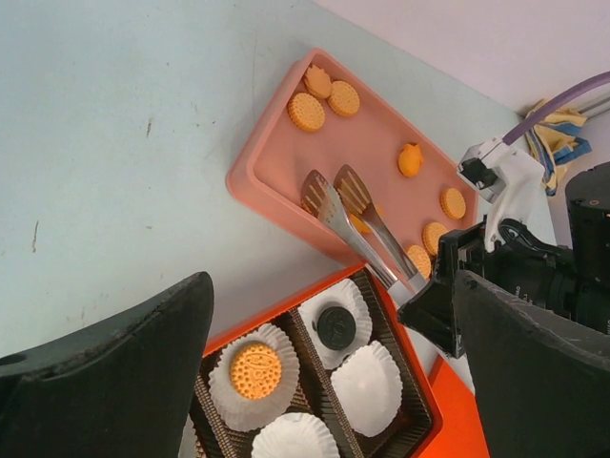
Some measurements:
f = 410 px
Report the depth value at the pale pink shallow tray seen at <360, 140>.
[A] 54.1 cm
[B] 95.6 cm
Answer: [A]
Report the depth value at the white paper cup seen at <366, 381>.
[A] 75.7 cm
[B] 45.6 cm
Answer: [B]
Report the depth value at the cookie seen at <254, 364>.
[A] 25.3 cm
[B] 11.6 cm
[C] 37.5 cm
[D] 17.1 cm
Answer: [C]
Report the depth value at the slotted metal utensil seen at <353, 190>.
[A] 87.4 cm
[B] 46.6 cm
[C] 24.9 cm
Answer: [B]
